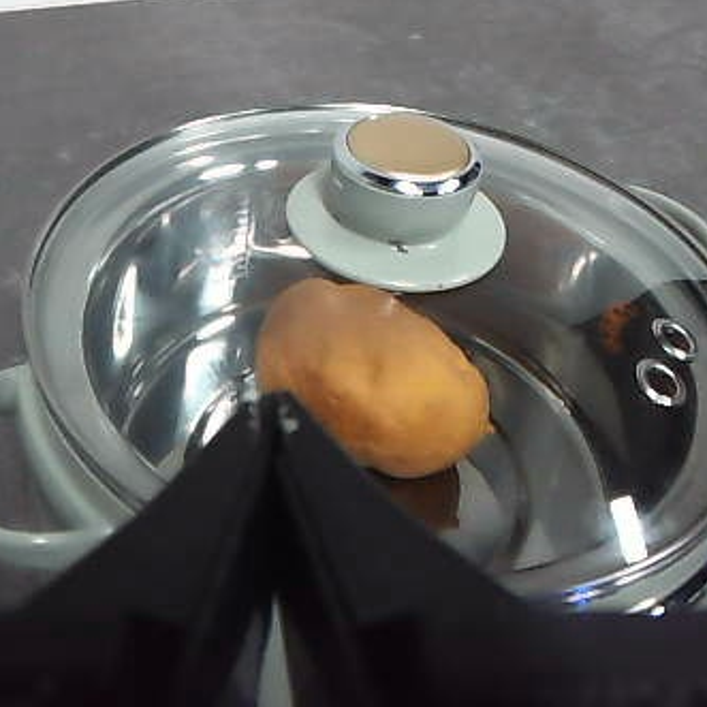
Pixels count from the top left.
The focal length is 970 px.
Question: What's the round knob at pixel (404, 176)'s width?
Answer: Somewhere near 4.2 centimeters.

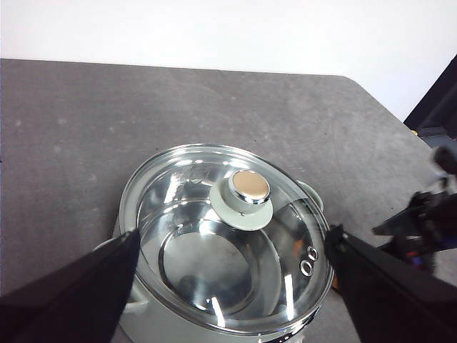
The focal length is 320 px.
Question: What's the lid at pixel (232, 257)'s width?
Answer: Somewhere near 23.2 centimeters.

